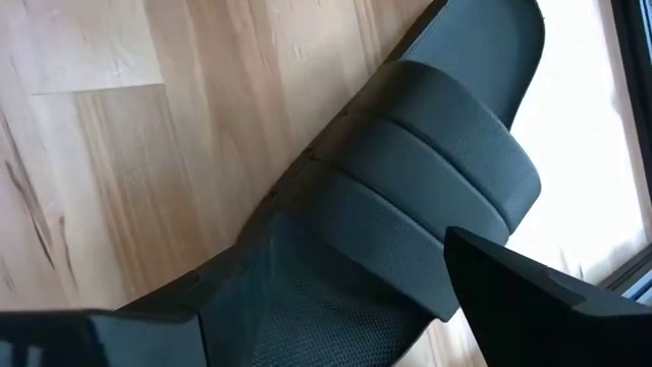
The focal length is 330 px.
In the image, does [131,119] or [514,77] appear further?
[514,77]

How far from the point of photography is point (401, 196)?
0.12 meters

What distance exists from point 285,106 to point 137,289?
3.99 inches

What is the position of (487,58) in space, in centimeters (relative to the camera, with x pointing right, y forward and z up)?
(9.0, 19.1, 7.3)

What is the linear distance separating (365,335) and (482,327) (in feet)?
0.22

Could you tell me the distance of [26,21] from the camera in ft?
0.39

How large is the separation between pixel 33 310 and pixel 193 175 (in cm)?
7.1

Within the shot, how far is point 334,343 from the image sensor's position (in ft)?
0.45

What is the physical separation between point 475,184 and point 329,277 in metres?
0.07

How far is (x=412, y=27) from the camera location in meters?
0.20

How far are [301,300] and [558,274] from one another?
94 millimetres

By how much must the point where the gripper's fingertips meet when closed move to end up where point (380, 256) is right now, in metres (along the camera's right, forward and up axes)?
(0.007, 0.014, -0.009)

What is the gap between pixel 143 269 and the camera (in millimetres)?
130

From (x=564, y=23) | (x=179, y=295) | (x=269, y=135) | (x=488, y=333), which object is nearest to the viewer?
(x=179, y=295)

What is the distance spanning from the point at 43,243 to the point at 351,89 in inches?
5.87

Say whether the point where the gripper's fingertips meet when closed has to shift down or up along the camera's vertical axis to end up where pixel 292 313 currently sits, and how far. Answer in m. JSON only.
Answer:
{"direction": "down", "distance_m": 0.035}

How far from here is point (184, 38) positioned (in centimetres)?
14.3

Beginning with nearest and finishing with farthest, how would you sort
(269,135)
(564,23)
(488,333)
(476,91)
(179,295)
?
(179,295)
(488,333)
(269,135)
(476,91)
(564,23)

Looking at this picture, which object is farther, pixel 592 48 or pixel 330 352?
pixel 592 48

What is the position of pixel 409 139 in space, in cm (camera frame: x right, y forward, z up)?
(2.9, 12.5, 1.7)

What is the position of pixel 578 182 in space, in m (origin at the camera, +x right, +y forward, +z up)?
(0.206, 0.275, 0.000)

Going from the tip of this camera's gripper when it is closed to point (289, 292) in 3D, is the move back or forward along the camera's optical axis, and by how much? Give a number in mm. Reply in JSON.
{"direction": "forward", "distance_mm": 26}

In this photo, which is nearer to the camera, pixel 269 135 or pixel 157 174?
pixel 157 174

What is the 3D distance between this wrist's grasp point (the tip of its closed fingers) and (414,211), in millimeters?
27

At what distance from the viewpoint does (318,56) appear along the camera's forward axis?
0.563ft

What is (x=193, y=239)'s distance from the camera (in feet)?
0.46

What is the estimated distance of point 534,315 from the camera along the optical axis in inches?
2.62
